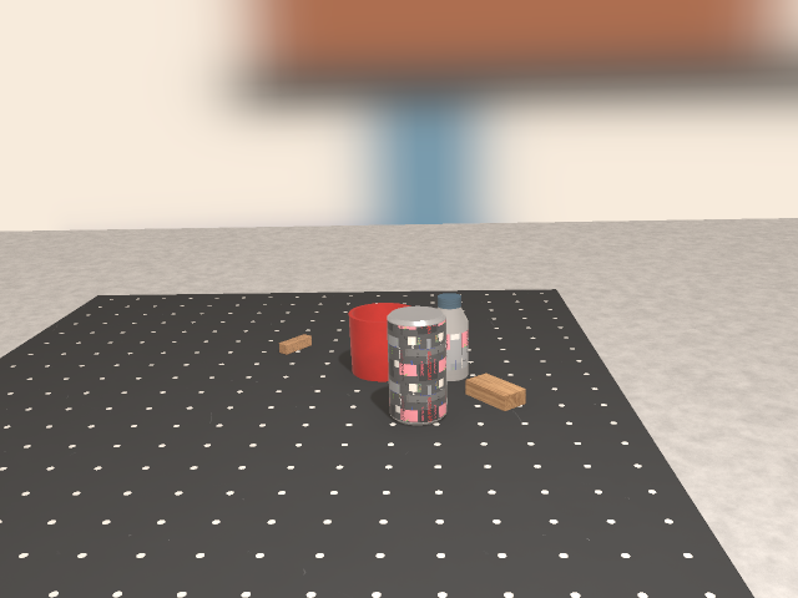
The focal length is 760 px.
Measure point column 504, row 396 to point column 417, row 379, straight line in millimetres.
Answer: 114
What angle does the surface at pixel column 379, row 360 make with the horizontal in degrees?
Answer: 89
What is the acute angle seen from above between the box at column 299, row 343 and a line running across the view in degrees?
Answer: 51
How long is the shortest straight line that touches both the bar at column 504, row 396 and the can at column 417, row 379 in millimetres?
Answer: 49
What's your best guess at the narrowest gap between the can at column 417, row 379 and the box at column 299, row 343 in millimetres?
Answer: 246
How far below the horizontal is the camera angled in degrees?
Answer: 16
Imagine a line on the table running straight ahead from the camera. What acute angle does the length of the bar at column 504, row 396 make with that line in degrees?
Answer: 37
